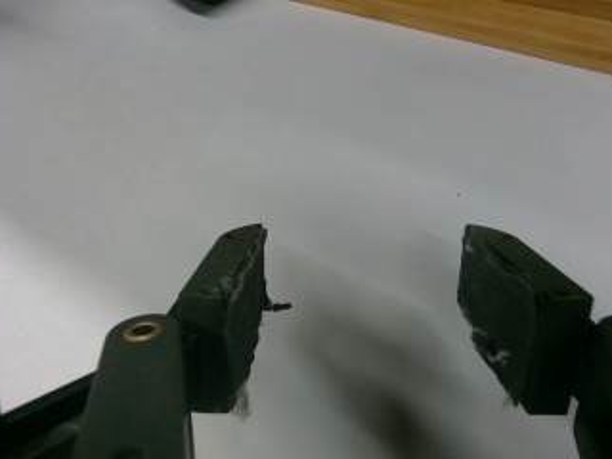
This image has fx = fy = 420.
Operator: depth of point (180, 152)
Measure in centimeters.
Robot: Roughly 17.2 centimeters.
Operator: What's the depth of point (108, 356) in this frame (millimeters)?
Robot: I'd estimate 63 millimeters.
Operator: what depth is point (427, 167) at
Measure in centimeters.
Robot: Roughly 15.0 centimeters from the viewpoint.
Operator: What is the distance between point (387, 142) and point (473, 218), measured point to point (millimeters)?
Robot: About 45 millimeters, straight-line.
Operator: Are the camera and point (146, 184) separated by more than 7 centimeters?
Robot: Yes.
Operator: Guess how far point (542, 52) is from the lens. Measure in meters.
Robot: 0.170 meters, roughly.
